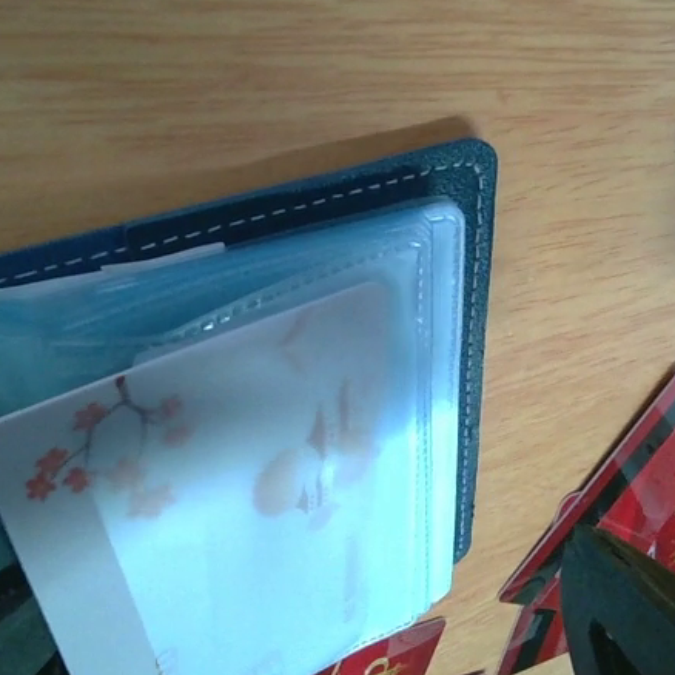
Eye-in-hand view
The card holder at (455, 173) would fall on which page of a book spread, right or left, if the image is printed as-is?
Right
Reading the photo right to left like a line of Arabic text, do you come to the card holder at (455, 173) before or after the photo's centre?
Before
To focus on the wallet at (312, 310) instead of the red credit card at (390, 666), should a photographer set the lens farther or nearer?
Nearer
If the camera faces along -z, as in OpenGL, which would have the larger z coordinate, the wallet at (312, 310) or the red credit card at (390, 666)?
The wallet
